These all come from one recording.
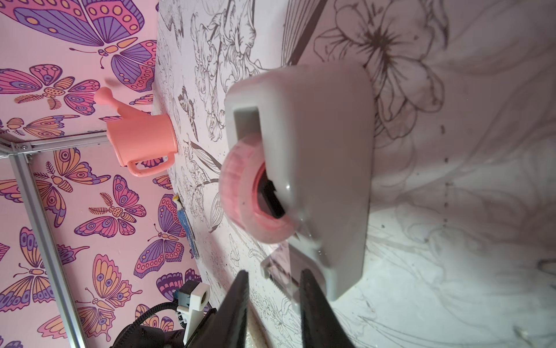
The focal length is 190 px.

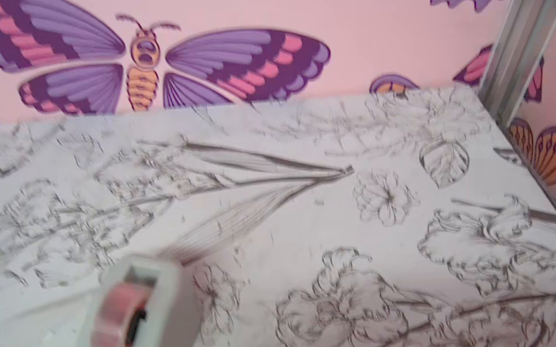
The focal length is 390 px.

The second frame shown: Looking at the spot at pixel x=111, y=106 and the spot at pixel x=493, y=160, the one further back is the spot at pixel x=111, y=106.
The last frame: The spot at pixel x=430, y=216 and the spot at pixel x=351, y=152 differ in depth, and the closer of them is the spot at pixel x=430, y=216.
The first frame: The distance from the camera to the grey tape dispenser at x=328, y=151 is 7.7 cm.
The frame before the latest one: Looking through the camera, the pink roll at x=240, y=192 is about 7.7 cm away.
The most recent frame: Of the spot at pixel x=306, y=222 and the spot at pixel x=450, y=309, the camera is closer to the spot at pixel x=450, y=309.
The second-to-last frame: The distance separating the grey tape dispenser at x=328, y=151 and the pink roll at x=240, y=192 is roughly 3.8 cm.
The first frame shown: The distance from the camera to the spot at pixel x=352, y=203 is 9.3 cm.
